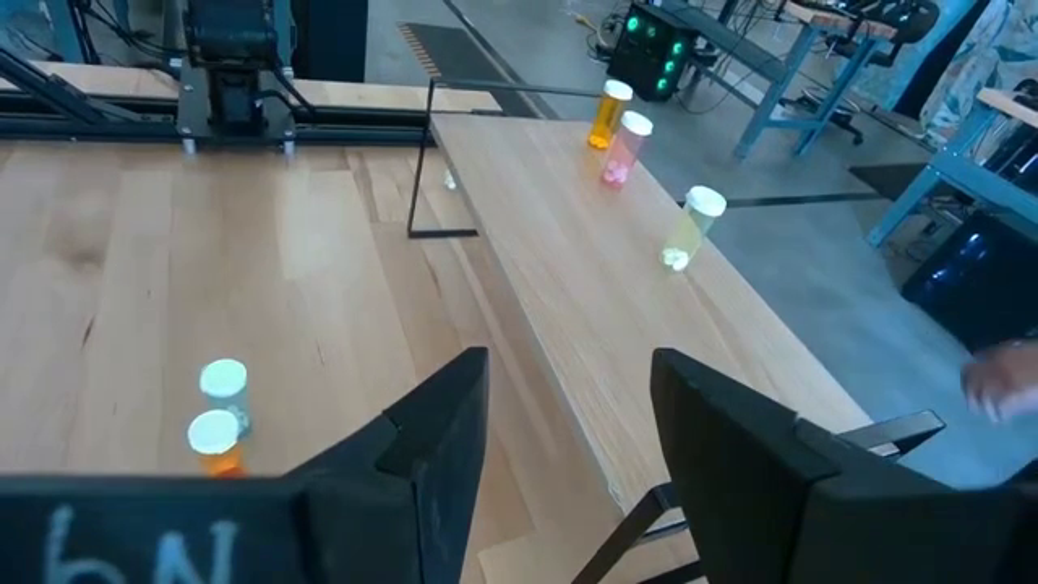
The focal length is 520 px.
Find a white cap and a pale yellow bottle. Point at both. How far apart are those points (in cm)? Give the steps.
White cap: pixel (214, 427), depth ≈ 31.0 cm
Pale yellow bottle: pixel (704, 208), depth ≈ 35.8 cm
Offset in the image plane ≈ 34.1 cm
Depth offset = 35.8 - 31.0 = 4.8 cm
Straight-line distance = √(offset in the image plane² + depth offset²) = √(34.1² + 4.8²) = 34.4 cm
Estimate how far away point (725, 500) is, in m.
0.074
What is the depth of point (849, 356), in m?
1.983
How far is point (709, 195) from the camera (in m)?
0.364
